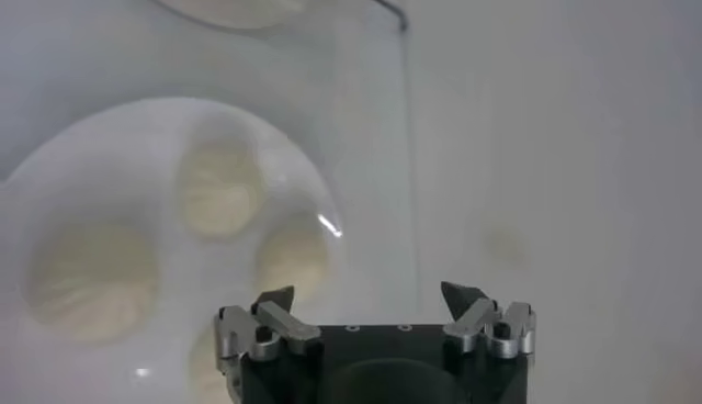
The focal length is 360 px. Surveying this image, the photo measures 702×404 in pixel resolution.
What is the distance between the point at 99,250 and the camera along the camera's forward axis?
0.274 meters

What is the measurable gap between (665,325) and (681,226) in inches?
4.04

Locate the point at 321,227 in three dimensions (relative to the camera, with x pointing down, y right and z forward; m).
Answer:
(0.025, -0.038, 0.422)

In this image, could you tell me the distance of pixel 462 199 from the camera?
53.7 centimetres

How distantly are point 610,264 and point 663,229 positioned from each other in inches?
2.38

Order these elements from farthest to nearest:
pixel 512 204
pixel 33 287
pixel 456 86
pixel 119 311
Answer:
pixel 456 86 → pixel 512 204 → pixel 119 311 → pixel 33 287

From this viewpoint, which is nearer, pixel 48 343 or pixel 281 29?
pixel 48 343

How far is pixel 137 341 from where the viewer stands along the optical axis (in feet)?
0.955

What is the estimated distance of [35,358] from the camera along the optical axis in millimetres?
241

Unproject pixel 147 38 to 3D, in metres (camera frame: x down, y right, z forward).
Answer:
(-0.151, -0.187, 0.325)

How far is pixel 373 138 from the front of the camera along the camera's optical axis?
1.762 feet

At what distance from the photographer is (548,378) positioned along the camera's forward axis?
1.444ft

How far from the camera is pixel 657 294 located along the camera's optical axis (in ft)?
1.235

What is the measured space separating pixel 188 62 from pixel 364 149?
25.2 centimetres

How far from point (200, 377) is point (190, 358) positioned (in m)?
0.020

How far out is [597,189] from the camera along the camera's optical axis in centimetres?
42.1

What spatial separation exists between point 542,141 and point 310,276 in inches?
13.31

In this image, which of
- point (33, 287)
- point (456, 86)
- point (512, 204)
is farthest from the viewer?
point (456, 86)

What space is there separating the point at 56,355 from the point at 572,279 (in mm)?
500

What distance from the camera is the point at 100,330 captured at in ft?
0.889

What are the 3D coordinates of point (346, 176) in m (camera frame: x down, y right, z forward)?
(-0.040, -0.012, 0.489)

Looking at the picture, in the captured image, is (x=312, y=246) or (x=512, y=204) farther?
(x=512, y=204)
